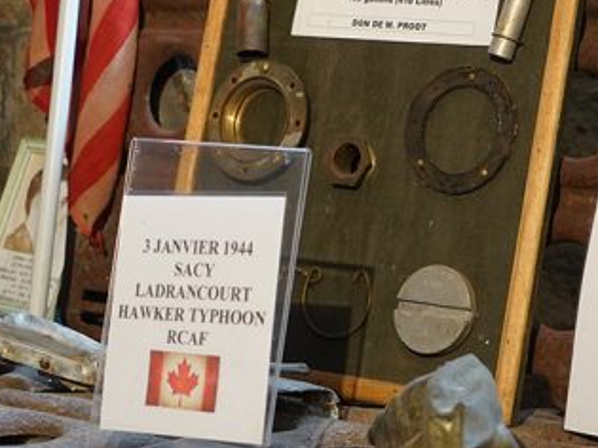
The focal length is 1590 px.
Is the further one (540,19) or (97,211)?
(97,211)

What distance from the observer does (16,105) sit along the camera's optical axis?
2551mm

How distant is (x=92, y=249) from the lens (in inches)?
89.3

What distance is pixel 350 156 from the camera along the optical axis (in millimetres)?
1919

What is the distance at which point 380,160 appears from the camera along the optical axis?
74.8 inches

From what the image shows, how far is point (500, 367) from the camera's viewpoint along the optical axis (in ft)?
5.77

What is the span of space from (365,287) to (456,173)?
0.17 m

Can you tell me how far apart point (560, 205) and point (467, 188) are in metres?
0.12

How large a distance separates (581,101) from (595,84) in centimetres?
3

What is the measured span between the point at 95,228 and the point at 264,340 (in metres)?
0.74

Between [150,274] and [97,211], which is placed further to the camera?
[97,211]

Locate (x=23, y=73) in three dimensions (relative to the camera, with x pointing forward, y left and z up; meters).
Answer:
(2.52, 0.43, 0.24)

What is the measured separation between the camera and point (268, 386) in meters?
1.58

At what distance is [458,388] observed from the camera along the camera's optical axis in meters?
1.49

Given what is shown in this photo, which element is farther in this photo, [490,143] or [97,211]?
[97,211]

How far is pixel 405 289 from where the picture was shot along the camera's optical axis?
72.7 inches

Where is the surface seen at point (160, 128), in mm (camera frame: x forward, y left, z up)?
(2235, 193, 134)

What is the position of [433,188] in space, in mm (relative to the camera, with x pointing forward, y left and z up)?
(1851, -157, 41)

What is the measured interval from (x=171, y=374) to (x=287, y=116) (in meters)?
0.46

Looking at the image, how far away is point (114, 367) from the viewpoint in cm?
164

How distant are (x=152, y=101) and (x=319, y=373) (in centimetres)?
59
